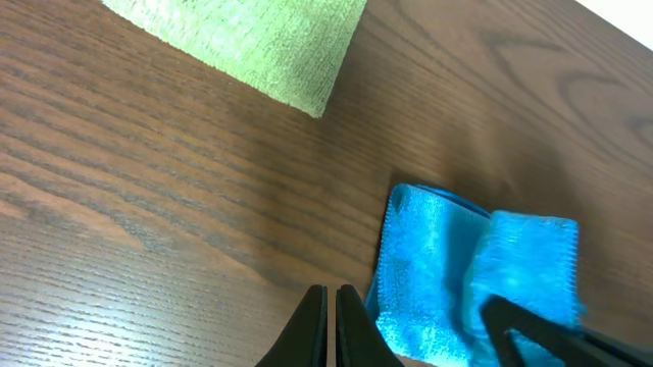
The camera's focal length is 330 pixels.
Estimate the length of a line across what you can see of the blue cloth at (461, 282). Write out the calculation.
Physical size ~ 10.9 cm
Endpoints: (378, 264), (577, 309)
Size in the image = sqrt((577 - 378)**2 + (309 - 264)**2) = 204 px
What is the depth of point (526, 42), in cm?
31.1
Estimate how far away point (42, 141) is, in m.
0.178
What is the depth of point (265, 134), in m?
0.218
